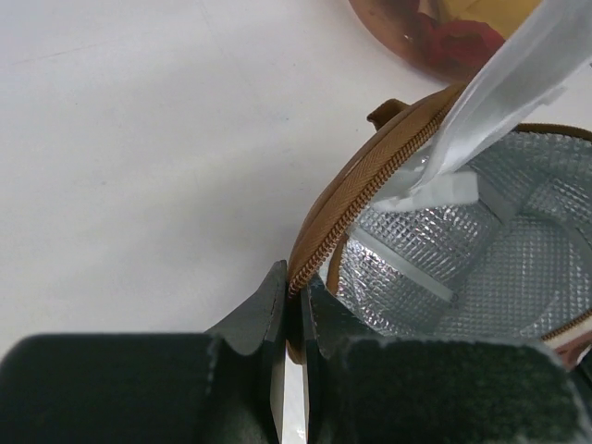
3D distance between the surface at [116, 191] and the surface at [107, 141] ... 2.0 inches.
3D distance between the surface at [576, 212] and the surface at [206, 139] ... 11.4 inches.
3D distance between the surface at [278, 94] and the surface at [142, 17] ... 6.3 inches.
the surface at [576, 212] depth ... 6.8 inches.
